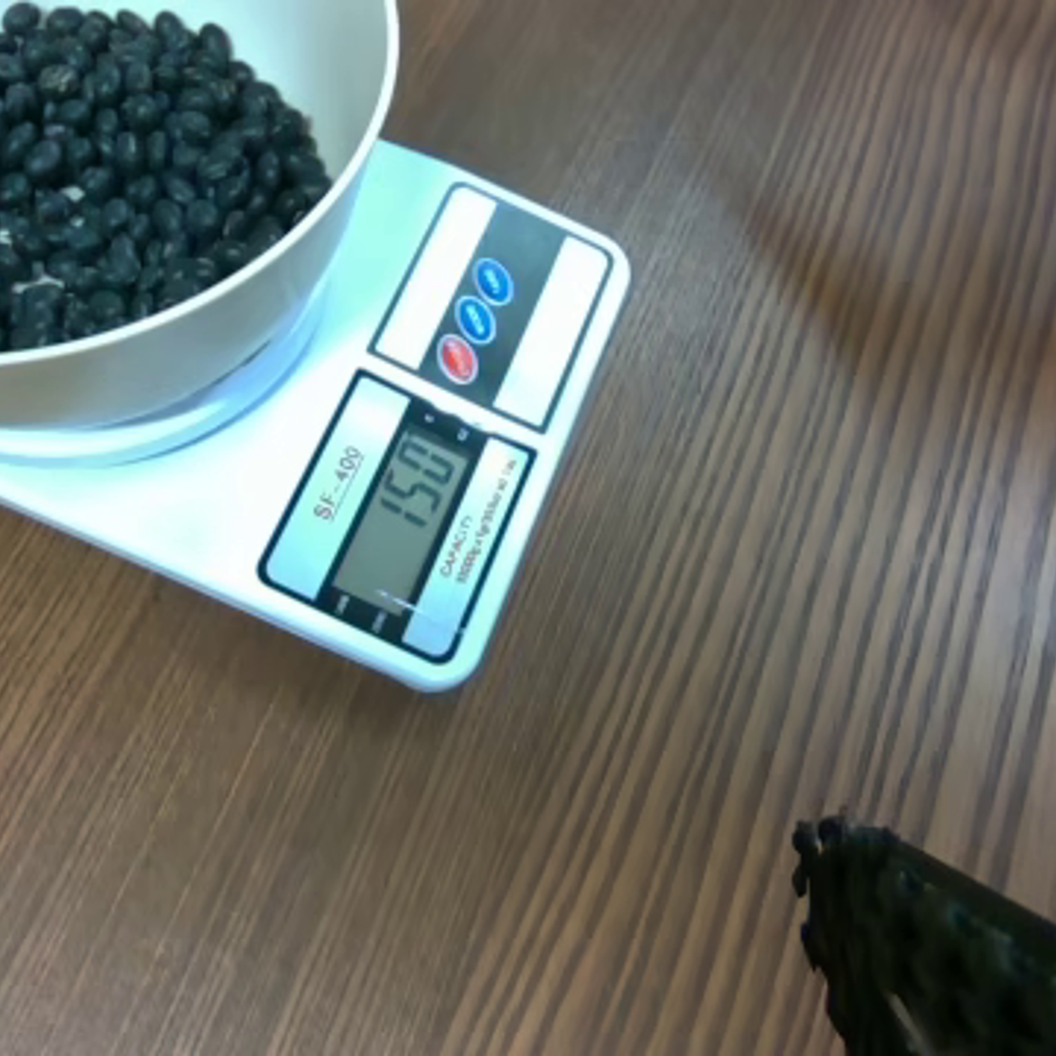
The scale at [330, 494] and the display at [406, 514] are 21 millimeters apart.
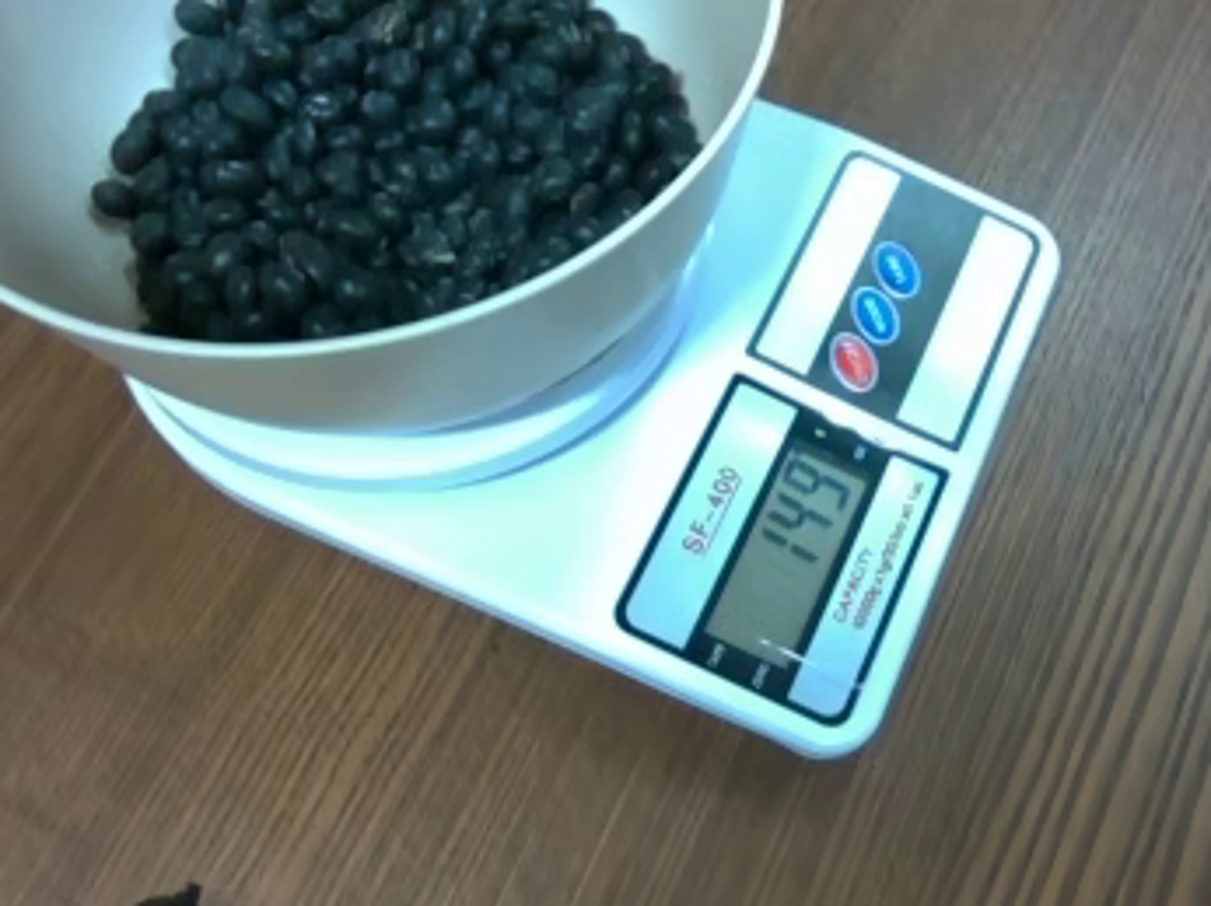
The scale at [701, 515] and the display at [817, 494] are 27 millimeters apart.
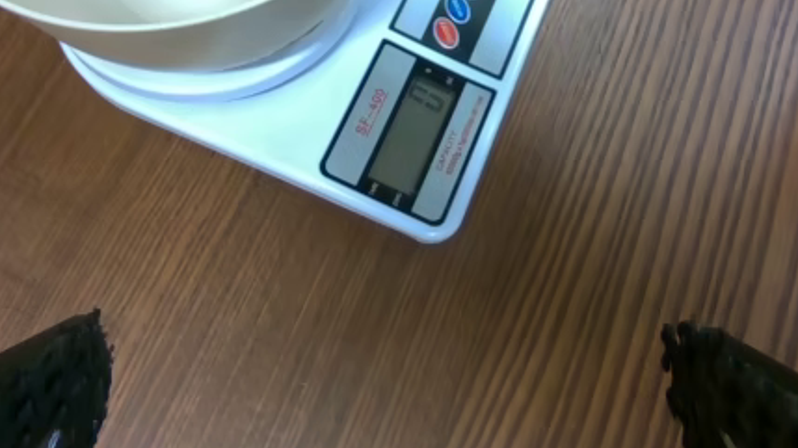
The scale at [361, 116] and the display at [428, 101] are 30 millimeters apart.
